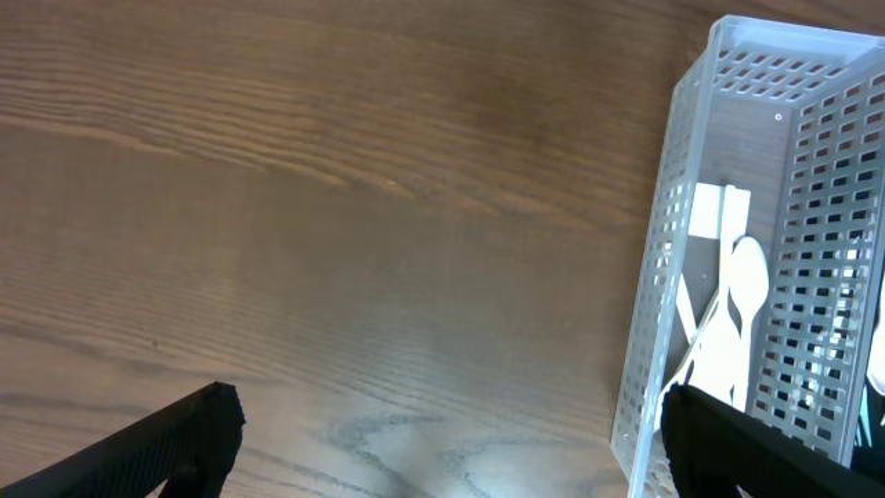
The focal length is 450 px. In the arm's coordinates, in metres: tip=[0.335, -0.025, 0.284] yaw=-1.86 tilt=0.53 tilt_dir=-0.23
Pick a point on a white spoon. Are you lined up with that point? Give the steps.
White spoon: pixel (748, 257)
Going straight down, the gripper lands at: (456, 312)
Offset right in the image: about 0.242 m
Offset up in the image: about 0.048 m
Image right, in the arm's axes = (cos(yaw), sin(yaw)) = (cos(-1.86), sin(-1.86)) = (-0.285, -0.958)
Image up, in the arm's axes = (-sin(yaw), cos(yaw)) = (0.958, -0.285)
Move = offset right * image right + offset up * image up = 0.242 * (-0.285, -0.958) + 0.048 * (0.958, -0.285) = (-0.023, -0.246) m
Target = tip + move = (0.335, -0.025) + (-0.023, -0.246) = (0.312, -0.271) m
Length of the move = sqrt((-0.023)^2 + (-0.246)^2) = 0.247 m
Lined up (within 0.02 m)? 0.247 >= 0.02, so no
